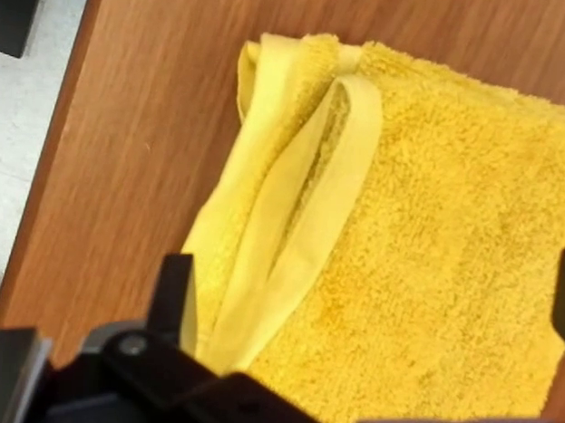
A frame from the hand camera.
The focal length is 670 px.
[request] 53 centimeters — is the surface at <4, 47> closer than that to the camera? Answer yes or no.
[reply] no
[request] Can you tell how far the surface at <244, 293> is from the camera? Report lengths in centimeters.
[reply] 28.6
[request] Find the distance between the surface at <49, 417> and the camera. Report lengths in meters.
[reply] 0.106
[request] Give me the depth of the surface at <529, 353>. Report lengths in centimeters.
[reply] 32.4
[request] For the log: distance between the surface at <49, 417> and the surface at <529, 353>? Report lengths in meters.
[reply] 0.270
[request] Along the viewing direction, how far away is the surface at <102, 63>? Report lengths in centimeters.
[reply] 27.9
